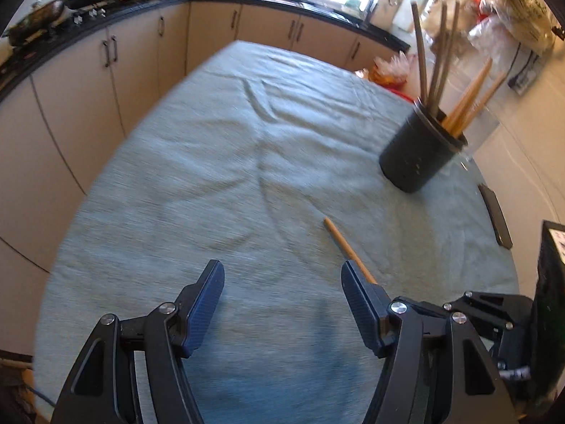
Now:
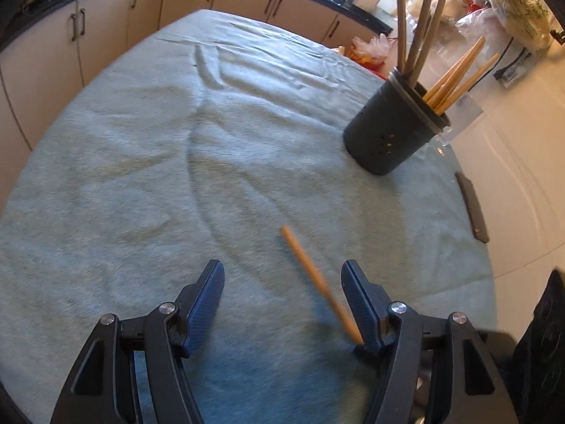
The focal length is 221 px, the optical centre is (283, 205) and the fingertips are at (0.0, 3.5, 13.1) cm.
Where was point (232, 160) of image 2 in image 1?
[294, 184]
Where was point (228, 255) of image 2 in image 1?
[300, 259]
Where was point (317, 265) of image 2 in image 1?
[366, 267]
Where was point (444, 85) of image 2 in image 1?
[460, 108]
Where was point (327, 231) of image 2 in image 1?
[372, 240]
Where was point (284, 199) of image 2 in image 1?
[338, 215]
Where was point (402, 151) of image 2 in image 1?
[428, 171]
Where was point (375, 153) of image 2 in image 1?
[406, 174]
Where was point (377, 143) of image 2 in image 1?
[407, 166]
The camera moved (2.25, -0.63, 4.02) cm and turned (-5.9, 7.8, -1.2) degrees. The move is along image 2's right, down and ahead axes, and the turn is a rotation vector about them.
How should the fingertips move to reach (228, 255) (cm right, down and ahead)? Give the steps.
In image 1: (300, 259)
Lens distortion: small
Without the rotation = (300, 259) rotated by (5.9, -7.8, 1.2) degrees = (269, 235)
Parallax in x = 269 - 228 = 41 px
Pixels from centre = 269 - 283 = -14 px
Depth = (focal length × move right - pixels from centre × move ahead) / parallax = (221 × 2.25 - (-14) × 4.02) / 41 = (497.25 - (-56.28)) / 41 = 553.53 / 41 = 13.5 cm
Right of the camera = (x - centre x) × depth / focal length = (228 - 283) × 13.5 / 221 = -3.4 cm
Down from the camera = (y - centre y) × depth / focal length = (255 - 205) × 13.5 / 221 = 3.1 cm
Offset = (right, down, depth) - fingertips = (-3.4, 3.1, 13.5) - (0.0, 3.5, 13.1) = (-3.4, -0.4, 0.4) cm
Between the fingers? maybe
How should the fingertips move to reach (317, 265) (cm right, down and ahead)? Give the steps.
In image 1: (366, 267)
Lens distortion: too large to triangulate
Depth by eye ≈ 15.2 cm
Right of the camera ≈ 2.4 cm
Down from the camera ≈ 4.3 cm
Offset = (right, down, depth) - fingertips = (2.4, 4.3, 15.2) - (0.0, 3.5, 13.1) = (2.4, 0.8, 2.1) cm
Between the fingers? no
